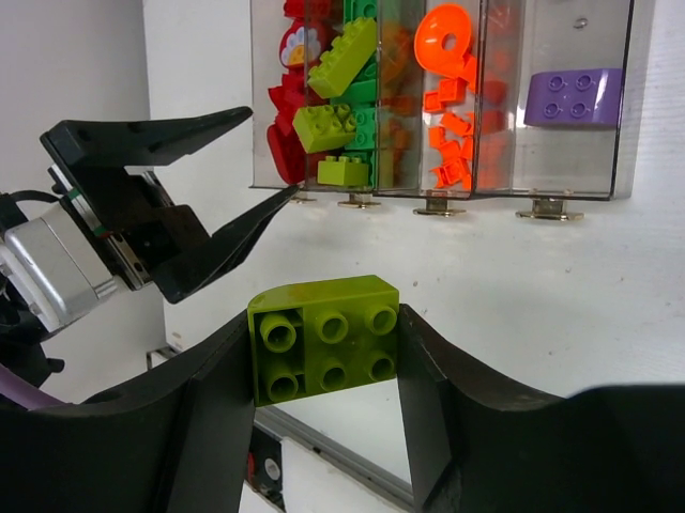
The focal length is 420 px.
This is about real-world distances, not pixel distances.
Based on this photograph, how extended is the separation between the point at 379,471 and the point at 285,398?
36.3 cm

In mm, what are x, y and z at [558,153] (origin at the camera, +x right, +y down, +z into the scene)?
(145, -72, 285)

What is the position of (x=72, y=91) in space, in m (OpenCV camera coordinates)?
(-0.447, -0.276, 0.686)

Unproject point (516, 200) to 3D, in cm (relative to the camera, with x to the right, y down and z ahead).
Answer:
(12.6, -4.4, 30.9)

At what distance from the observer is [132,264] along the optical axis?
0.232 m

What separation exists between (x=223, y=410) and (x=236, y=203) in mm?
490

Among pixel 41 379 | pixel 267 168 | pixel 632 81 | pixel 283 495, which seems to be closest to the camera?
pixel 632 81

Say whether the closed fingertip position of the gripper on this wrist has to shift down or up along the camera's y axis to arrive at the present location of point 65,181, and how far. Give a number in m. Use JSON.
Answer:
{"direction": "up", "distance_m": 0.060}

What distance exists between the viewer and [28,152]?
65.1cm

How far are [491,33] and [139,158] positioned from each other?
0.235 m

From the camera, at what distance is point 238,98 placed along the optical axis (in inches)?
20.59

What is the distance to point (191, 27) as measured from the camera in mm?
572

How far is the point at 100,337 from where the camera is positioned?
76.7 cm

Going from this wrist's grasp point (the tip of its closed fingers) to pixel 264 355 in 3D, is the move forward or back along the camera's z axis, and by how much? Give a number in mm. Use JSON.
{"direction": "back", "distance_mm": 18}

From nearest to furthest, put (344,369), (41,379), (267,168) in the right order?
(344,369)
(41,379)
(267,168)

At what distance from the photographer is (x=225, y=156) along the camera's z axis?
1.830 ft

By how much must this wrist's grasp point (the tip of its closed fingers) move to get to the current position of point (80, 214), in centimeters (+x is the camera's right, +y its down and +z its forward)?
(-13.3, -4.3, 7.1)

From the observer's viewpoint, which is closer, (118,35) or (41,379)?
(41,379)

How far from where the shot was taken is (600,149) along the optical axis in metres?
0.268

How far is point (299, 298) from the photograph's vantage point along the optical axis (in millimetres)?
131

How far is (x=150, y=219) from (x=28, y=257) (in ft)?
0.240

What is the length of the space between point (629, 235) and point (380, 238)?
0.200 metres

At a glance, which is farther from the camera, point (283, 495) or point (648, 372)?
point (283, 495)

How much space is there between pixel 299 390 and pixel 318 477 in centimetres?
43.9

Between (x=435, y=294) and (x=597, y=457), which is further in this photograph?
(x=435, y=294)

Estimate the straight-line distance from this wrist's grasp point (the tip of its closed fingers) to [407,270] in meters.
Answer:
0.243

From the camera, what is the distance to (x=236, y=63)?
0.514m
